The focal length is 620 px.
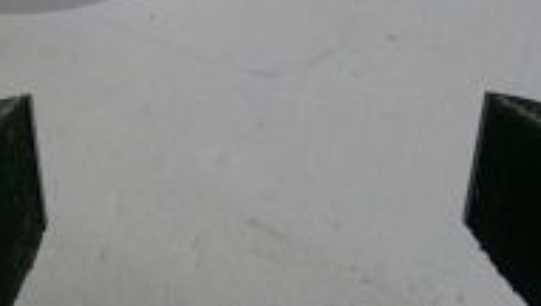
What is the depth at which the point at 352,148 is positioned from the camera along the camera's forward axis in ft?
0.722

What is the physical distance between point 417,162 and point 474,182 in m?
0.100

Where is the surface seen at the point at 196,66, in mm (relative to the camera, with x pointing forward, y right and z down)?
(242, -30, -34)

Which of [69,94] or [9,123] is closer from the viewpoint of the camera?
[9,123]

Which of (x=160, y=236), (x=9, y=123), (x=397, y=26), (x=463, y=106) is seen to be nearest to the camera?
(x=9, y=123)

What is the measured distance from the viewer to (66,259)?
0.582 feet

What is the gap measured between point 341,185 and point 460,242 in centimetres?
4.1

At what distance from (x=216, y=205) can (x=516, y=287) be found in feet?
0.361

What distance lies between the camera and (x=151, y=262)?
0.592 feet

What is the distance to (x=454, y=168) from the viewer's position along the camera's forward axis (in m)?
0.218

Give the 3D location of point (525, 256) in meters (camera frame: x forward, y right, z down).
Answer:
(0.101, 0.040, 0.016)

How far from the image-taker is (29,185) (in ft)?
0.347

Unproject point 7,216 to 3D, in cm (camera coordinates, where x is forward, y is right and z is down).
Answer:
(9.2, -4.1, 1.0)

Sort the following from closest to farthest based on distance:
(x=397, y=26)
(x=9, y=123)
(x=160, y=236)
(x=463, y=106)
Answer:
(x=9, y=123)
(x=160, y=236)
(x=463, y=106)
(x=397, y=26)

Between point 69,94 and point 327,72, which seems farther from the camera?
point 327,72

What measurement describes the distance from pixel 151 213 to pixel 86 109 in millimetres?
54

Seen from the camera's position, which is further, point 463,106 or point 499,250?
point 463,106

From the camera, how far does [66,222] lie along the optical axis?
186mm

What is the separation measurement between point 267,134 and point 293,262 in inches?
2.07

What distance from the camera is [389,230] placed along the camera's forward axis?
0.198 m

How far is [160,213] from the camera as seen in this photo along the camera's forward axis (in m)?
0.192

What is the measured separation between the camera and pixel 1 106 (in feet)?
0.324

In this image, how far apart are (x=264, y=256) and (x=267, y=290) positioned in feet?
0.038
